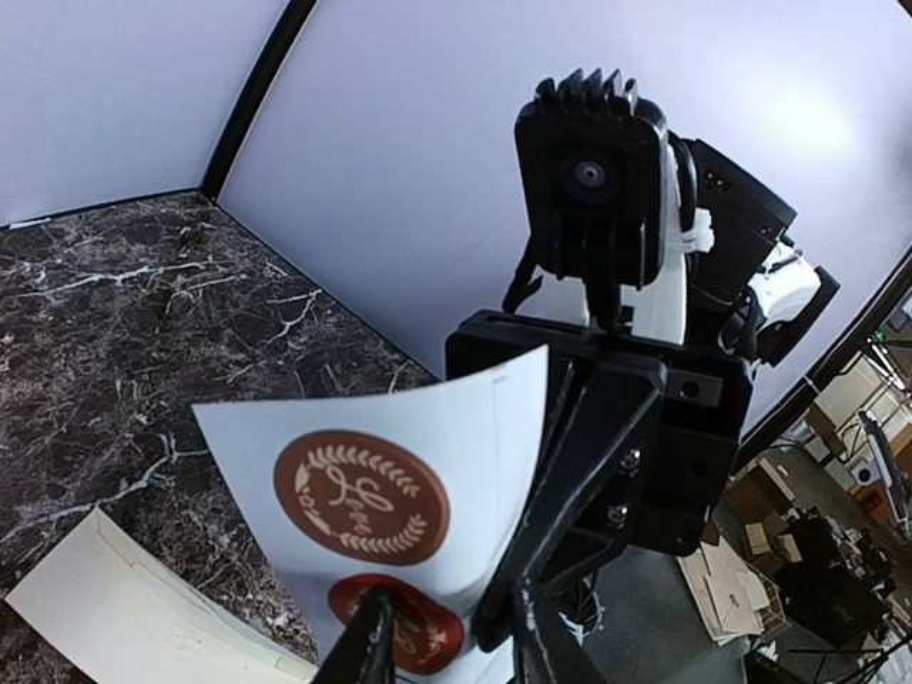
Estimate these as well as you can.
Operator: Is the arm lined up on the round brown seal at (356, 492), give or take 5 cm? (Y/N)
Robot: Y
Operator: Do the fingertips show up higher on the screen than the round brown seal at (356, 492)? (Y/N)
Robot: N
